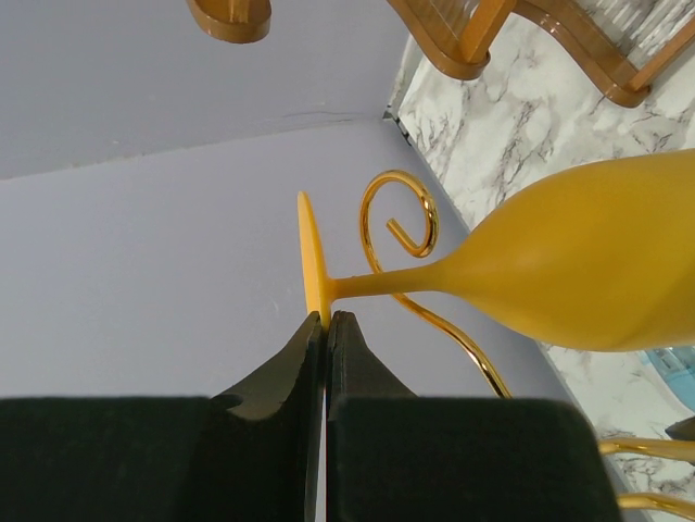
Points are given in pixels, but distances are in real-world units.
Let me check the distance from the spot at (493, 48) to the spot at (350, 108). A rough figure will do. 24 cm.
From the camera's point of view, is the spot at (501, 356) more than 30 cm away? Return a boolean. True
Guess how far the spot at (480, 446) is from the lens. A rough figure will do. 3 cm.
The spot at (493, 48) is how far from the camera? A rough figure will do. 43 cm.
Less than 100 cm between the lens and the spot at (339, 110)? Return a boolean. True
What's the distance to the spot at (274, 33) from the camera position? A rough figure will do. 47 cm.
